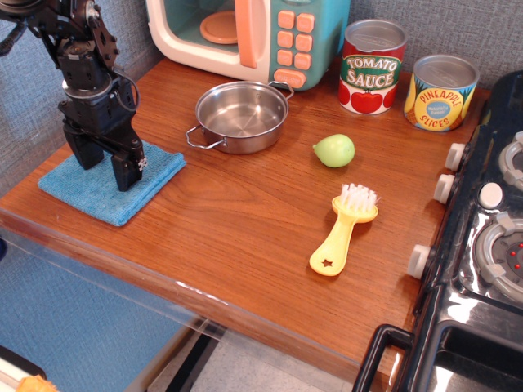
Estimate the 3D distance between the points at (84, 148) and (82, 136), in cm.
1.5
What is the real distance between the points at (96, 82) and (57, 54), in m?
0.04
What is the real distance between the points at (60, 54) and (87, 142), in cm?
12.1
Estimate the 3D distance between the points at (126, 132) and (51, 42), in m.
0.10
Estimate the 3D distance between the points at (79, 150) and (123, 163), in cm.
6.8
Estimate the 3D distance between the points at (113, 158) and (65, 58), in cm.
9.8
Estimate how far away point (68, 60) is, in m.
0.40
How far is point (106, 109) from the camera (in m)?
0.44
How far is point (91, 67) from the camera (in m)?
0.40
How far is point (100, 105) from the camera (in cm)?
43.3
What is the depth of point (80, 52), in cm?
39.9
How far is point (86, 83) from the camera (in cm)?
41.5
